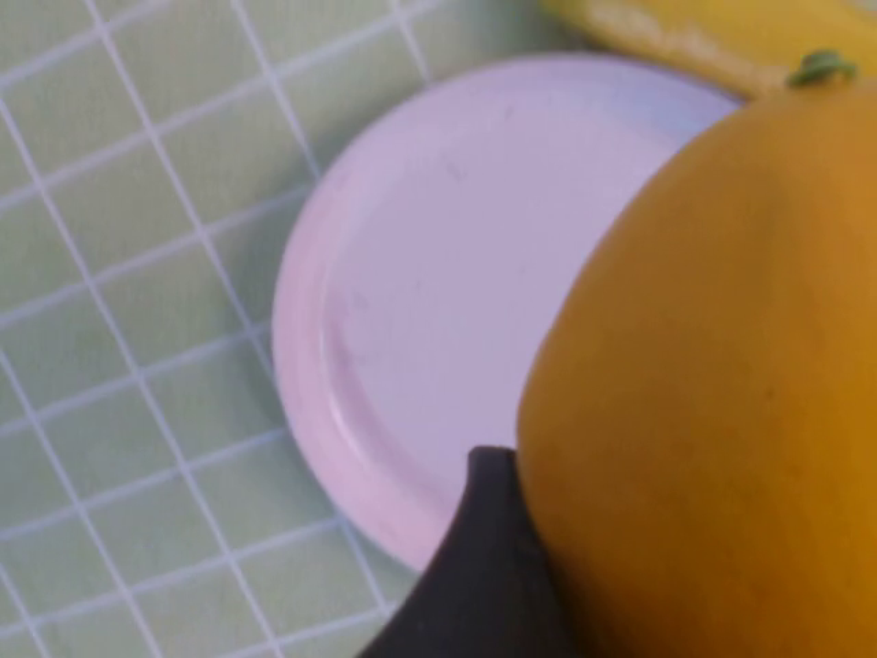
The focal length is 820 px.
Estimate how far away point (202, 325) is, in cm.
29.9
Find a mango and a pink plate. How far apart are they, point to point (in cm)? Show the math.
Mango: at (713, 372), depth ~ 8.4 cm
Pink plate: at (411, 300), depth ~ 28.0 cm
Gap in the image plane ~ 3.9 cm
Depth gap = 28.0 - 8.4 = 19.6 cm
Straight-line distance = sqrt(gap in the image plane**2 + depth gap**2) = sqrt(3.9**2 + 19.6**2) = 20.0 cm
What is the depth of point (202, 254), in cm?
29.4
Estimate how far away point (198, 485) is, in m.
0.311
